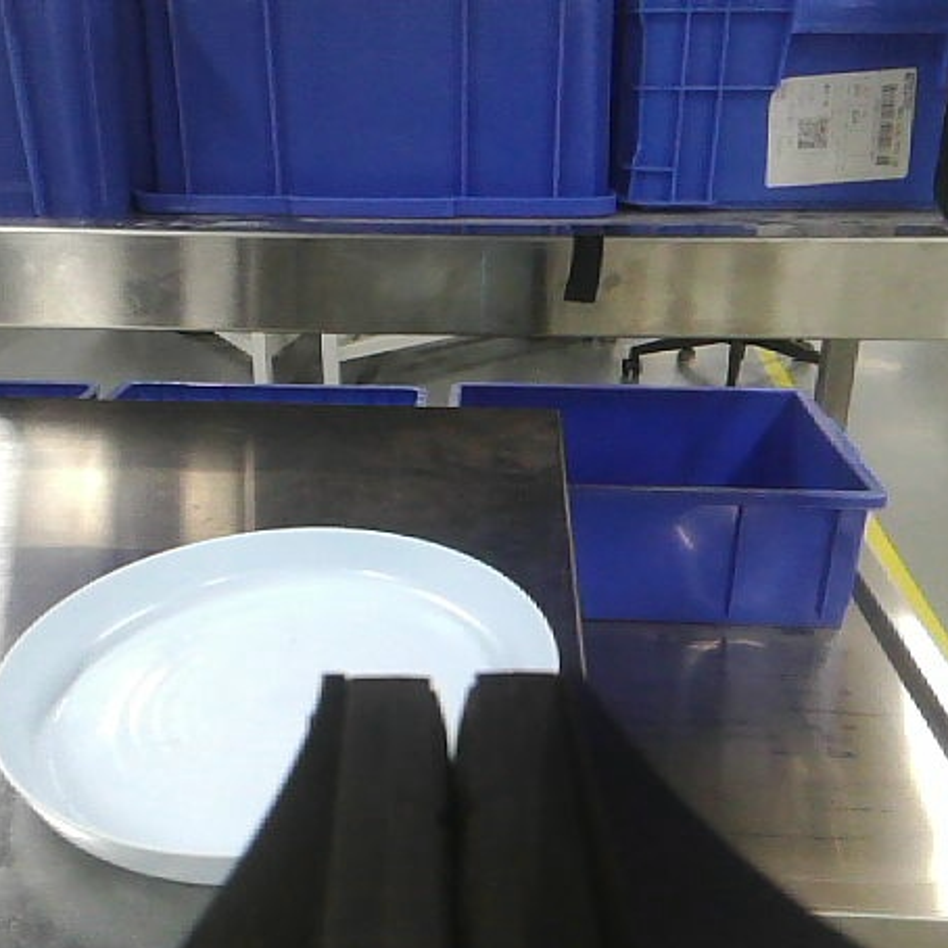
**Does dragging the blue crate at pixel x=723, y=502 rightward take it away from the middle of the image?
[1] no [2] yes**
2

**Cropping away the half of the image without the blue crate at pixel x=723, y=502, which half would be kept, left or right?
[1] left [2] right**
2

